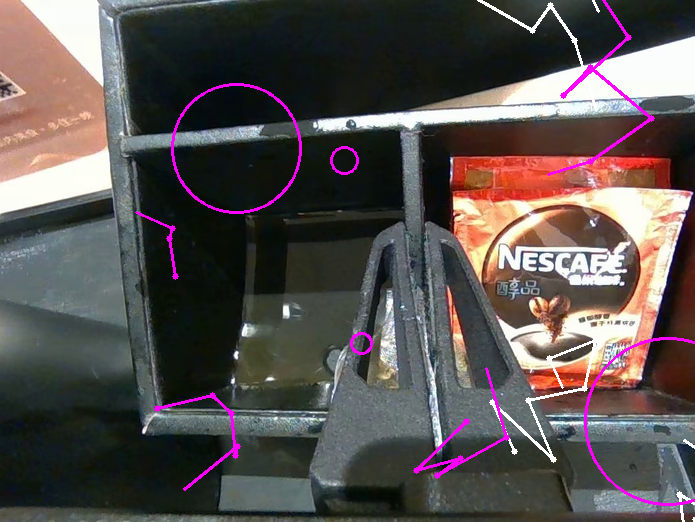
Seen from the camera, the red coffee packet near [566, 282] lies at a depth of 13.5cm.
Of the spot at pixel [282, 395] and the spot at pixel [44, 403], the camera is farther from the spot at pixel [282, 395].
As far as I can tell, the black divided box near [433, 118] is 11.7cm from the camera.
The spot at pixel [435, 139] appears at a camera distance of 12.3cm.
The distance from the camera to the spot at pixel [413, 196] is 12.1cm.
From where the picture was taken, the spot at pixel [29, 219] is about 22.6cm away.
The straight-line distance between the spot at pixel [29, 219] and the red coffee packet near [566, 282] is 23.2cm.
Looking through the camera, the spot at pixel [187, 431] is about 13.8cm away.
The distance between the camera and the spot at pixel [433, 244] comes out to 11.4cm.
